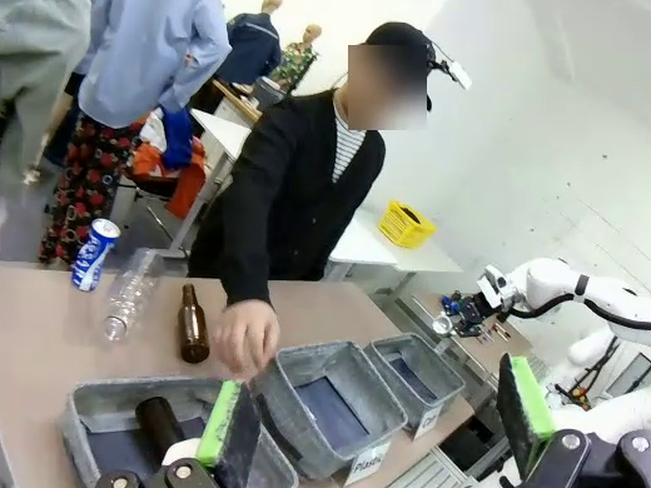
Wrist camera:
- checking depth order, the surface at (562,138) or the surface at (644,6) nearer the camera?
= surface at (644,6)
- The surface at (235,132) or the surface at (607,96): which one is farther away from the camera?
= surface at (607,96)
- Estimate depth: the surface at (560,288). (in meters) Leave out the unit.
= 1.00
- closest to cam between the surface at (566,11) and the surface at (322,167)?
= surface at (322,167)
